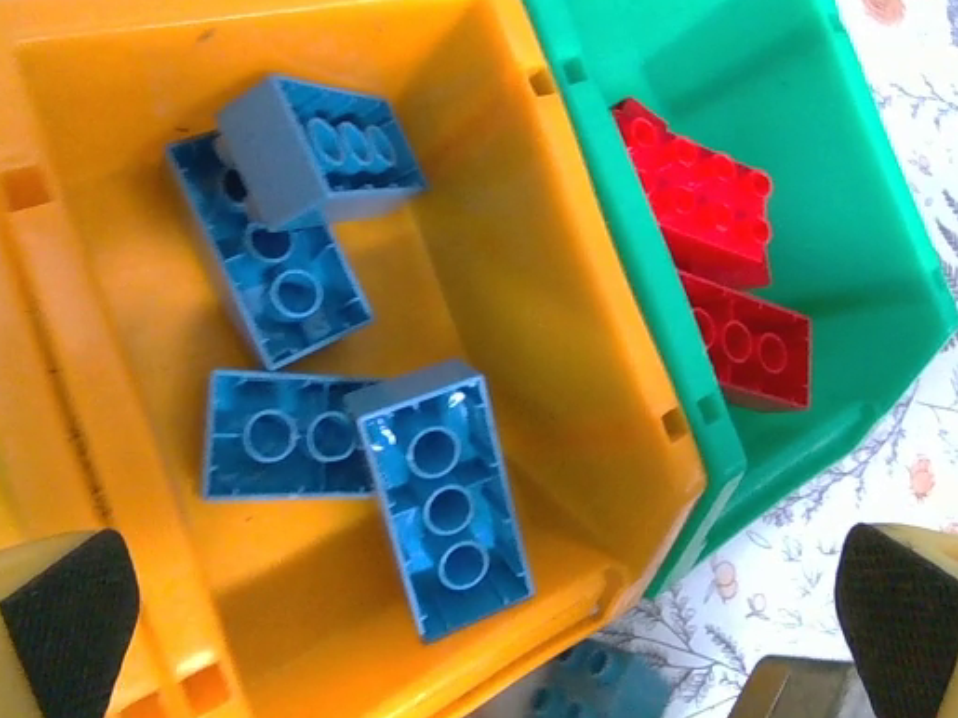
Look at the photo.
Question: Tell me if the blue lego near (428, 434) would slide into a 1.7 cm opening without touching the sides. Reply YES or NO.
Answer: NO.

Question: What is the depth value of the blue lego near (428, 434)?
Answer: 17.5 cm.

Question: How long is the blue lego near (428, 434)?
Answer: 6.5 cm.

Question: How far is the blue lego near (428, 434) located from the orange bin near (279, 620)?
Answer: 7.2 cm.

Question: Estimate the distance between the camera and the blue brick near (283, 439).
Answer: 18.6 cm.

